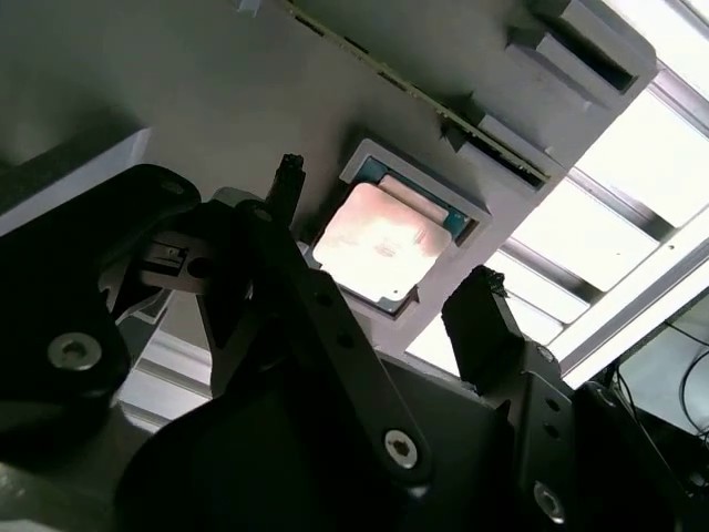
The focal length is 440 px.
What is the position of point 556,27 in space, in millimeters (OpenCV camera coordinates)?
(60, -70, 128)

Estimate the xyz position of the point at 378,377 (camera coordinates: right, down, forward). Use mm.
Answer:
(4, 19, 74)

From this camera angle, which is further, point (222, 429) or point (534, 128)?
point (534, 128)

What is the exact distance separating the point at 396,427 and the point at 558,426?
4.1 cm

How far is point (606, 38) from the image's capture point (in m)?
0.122

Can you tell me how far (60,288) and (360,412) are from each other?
0.162 feet

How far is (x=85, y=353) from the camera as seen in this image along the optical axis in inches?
2.36

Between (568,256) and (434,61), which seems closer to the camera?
(434,61)

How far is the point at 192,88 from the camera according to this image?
15.3 centimetres

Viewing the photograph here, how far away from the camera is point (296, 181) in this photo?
0.445ft

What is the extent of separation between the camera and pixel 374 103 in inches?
6.08

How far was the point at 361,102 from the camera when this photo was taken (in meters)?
0.154

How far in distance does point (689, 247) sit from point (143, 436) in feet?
0.727

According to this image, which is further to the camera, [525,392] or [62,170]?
[62,170]

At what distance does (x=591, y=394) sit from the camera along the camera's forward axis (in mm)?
104

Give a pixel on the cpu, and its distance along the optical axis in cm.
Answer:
(382,247), 16.9 cm

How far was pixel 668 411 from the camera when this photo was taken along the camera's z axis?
1284 millimetres

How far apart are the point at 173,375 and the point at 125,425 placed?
0.196m
